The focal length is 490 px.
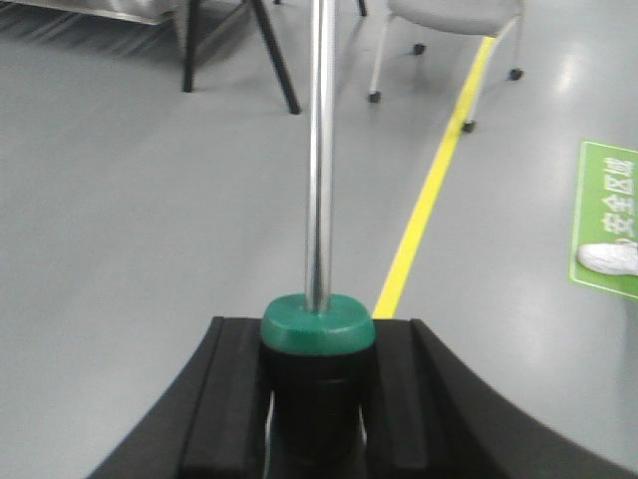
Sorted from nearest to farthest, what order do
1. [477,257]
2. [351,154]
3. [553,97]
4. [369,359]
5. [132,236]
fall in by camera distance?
1. [369,359]
2. [477,257]
3. [132,236]
4. [351,154]
5. [553,97]

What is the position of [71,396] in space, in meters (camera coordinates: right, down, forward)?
(-0.637, 0.451, 1.292)

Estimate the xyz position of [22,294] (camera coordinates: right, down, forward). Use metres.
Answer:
(-0.898, 0.221, 1.522)

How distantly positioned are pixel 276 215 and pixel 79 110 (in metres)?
1.15

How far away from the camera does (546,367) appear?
1.32 meters

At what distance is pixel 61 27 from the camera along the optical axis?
2823 millimetres

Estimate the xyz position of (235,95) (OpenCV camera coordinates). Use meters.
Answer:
(-0.377, -0.587, 2.287)

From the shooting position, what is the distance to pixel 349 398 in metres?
0.10

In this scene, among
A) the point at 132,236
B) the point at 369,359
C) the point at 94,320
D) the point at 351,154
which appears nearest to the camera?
the point at 369,359

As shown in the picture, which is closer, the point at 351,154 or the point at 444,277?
the point at 444,277

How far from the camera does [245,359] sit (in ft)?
0.31

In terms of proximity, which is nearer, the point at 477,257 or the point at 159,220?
the point at 477,257

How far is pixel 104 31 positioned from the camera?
2.78 metres

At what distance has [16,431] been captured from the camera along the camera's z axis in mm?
1231

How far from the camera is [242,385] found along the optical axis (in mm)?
88

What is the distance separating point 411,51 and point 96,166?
5.249ft

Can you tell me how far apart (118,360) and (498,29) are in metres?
1.67

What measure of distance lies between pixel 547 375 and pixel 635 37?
7.166ft

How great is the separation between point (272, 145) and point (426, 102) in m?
0.72

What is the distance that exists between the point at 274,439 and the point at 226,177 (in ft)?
6.00

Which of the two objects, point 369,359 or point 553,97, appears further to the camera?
point 553,97

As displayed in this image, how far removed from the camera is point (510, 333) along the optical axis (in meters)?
1.39

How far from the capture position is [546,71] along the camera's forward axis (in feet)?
7.79
